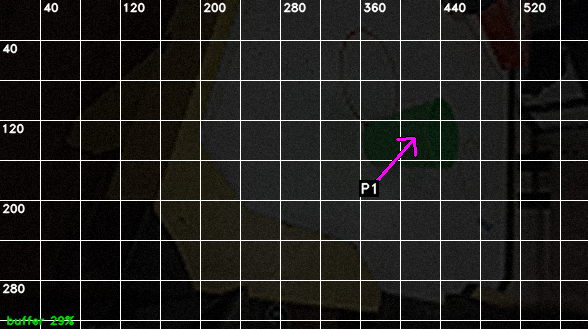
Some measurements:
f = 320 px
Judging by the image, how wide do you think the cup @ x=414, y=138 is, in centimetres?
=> roughly 5.8 centimetres
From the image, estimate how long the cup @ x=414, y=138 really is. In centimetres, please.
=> roughly 10.3 centimetres
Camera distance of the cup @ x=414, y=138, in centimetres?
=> roughly 31.4 centimetres
